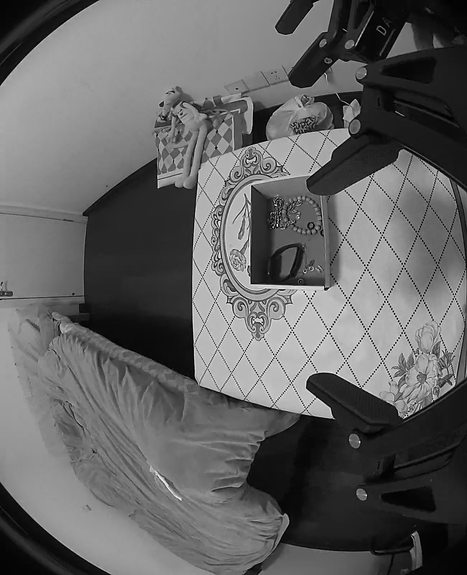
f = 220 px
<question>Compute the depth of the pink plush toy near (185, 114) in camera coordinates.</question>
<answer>685 mm.</answer>
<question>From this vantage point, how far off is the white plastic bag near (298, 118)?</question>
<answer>619 mm.</answer>
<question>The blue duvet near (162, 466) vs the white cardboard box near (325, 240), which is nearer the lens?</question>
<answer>The white cardboard box.</answer>
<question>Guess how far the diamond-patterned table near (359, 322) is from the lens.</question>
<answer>332 mm.</answer>
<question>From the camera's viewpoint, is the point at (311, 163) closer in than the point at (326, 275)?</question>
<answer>No.</answer>
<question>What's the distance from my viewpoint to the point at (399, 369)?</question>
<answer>291 mm.</answer>
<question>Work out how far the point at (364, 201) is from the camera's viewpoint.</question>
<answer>322 mm.</answer>
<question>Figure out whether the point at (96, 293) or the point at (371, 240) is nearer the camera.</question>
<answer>The point at (371, 240).</answer>
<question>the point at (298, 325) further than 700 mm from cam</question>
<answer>No.</answer>
